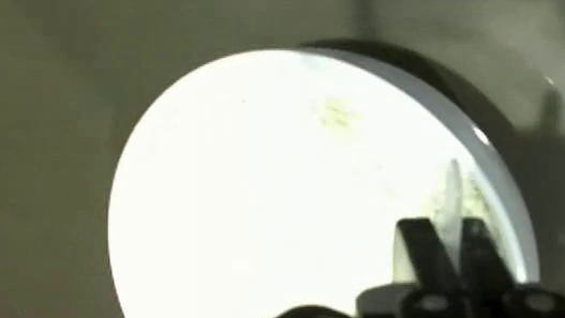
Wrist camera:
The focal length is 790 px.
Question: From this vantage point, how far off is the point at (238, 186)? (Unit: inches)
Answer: Estimated at 11.2 in.

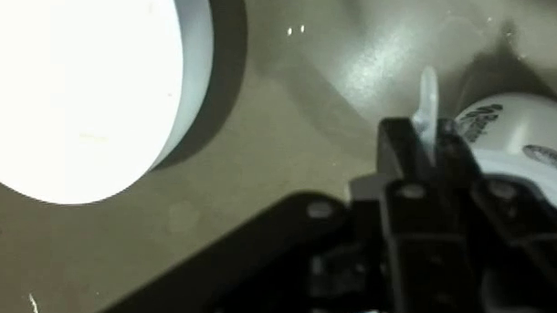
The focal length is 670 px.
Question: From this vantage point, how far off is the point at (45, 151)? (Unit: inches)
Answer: Estimated at 13.2 in.

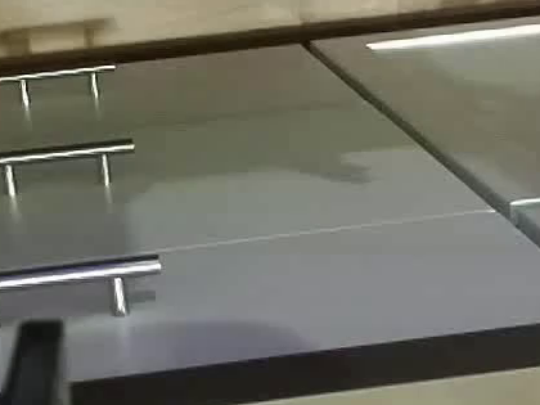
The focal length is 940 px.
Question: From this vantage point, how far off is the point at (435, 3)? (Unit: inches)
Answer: Estimated at 54.0 in.

